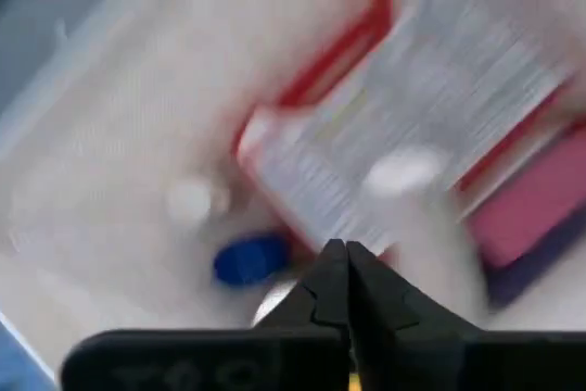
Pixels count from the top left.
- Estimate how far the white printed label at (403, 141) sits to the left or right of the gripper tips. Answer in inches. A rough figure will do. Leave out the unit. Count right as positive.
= +2
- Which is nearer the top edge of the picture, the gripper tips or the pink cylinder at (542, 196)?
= the pink cylinder at (542, 196)
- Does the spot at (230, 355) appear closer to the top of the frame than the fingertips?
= no
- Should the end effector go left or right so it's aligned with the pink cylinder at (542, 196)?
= right
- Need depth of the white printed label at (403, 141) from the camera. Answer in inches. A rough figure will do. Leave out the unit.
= 11
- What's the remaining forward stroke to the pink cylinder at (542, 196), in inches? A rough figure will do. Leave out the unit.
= 6
